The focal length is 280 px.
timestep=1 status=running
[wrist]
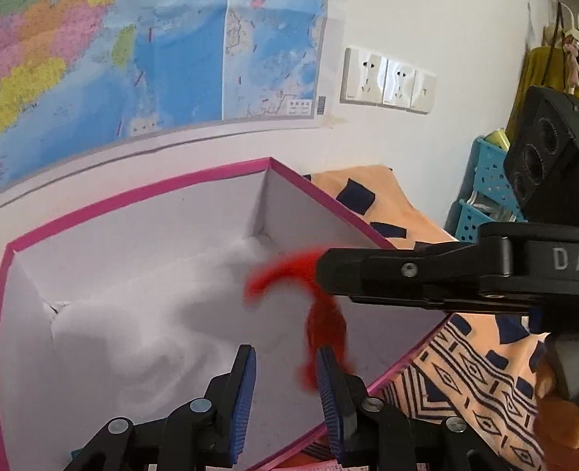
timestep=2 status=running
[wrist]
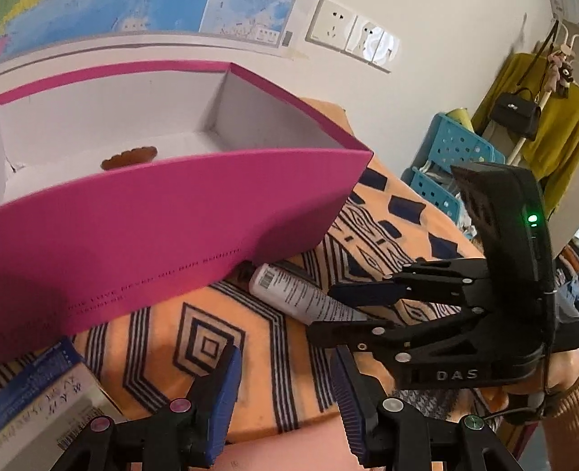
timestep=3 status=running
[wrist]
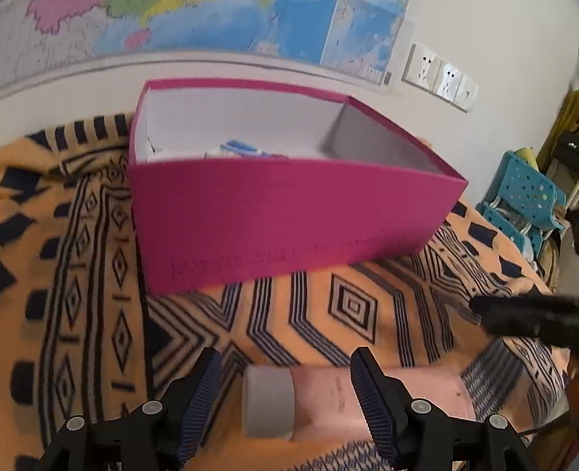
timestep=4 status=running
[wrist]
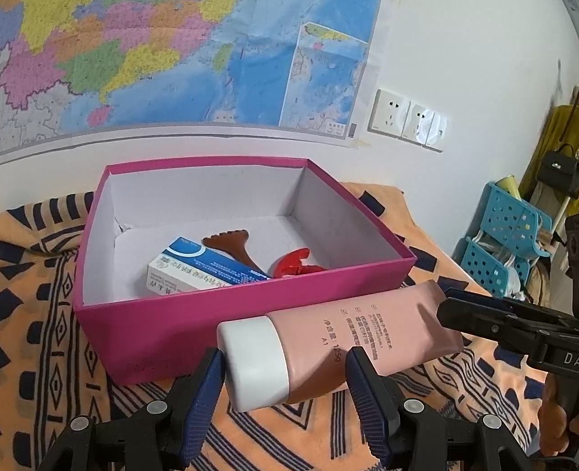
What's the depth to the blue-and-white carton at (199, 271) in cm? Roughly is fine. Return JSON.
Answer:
{"answer_cm": 22}
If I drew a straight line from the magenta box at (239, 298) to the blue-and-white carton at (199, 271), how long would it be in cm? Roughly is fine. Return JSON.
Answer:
{"answer_cm": 6}
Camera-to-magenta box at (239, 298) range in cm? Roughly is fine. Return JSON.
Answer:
{"answer_cm": 18}
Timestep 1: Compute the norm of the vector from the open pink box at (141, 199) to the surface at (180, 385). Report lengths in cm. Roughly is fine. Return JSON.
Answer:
{"answer_cm": 17}
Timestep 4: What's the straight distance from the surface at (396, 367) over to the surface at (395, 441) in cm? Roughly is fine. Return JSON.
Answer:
{"answer_cm": 8}
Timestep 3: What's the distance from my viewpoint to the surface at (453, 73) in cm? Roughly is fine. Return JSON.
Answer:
{"answer_cm": 46}
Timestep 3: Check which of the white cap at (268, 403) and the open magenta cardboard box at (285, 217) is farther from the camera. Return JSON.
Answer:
{"answer": "open magenta cardboard box"}
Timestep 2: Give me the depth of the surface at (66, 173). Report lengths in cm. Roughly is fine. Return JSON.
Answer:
{"answer_cm": 22}
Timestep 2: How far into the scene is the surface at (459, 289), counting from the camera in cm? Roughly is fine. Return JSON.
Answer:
{"answer_cm": 17}
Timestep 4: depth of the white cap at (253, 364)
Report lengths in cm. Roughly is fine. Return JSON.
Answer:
{"answer_cm": 10}
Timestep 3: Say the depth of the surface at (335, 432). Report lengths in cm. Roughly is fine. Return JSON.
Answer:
{"answer_cm": 11}
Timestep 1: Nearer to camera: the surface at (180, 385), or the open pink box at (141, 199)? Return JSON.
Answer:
{"answer": "surface at (180, 385)"}
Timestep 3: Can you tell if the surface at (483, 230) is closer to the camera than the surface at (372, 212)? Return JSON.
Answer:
{"answer": false}
